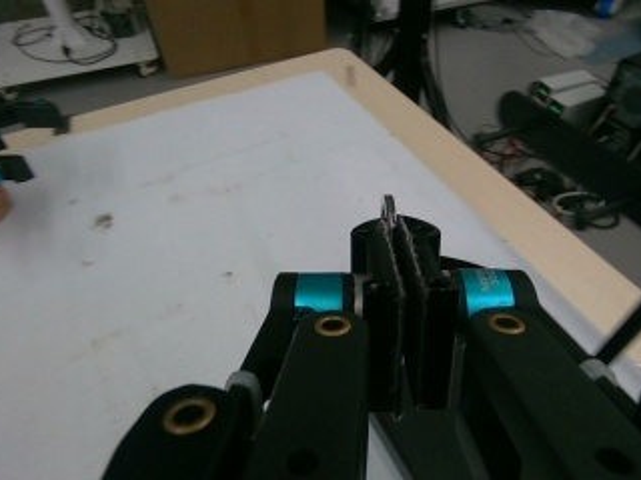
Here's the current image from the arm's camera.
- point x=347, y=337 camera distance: 6.8 cm
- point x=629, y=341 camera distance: 23.8 cm
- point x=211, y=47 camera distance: 186.3 cm
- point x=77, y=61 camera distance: 192.7 cm
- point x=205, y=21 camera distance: 178.6 cm
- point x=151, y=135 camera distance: 55.6 cm
